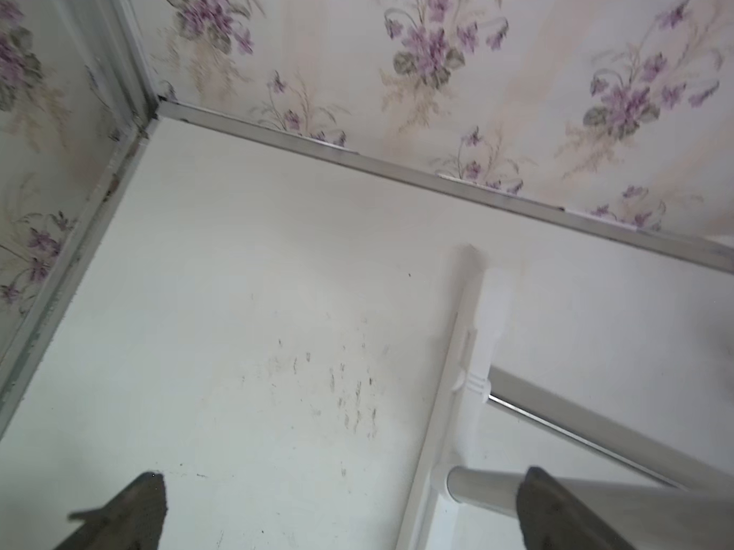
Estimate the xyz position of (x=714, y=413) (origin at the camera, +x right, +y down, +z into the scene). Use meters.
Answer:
(0.370, 0.140, 0.409)

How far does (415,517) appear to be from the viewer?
0.295 meters

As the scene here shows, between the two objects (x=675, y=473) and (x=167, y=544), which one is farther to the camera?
(x=675, y=473)

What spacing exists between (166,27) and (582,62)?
1.350 ft

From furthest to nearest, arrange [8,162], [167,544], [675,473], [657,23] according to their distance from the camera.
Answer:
[675,473] → [657,23] → [8,162] → [167,544]

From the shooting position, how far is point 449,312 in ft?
1.284

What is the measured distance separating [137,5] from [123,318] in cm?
28.5

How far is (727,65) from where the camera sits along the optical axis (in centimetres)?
35.2

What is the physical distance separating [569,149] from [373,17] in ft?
0.860

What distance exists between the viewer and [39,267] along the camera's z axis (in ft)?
1.155

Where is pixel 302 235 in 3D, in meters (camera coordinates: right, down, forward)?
(-0.071, -0.040, 0.389)

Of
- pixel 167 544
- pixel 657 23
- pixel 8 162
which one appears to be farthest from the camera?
pixel 657 23

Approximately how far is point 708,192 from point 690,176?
0.039 m

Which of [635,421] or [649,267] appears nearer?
[635,421]

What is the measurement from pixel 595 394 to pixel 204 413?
1.270ft

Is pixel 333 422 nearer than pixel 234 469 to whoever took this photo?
No

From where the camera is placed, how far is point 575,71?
1.207 feet

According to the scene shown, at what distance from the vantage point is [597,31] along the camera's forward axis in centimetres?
33.8

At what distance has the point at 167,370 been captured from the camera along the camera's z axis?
0.309 metres

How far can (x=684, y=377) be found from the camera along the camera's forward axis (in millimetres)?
419

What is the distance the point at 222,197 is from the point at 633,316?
48.4cm

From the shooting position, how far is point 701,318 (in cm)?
45.8

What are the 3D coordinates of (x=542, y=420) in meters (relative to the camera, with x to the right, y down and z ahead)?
(0.171, 0.135, 0.365)
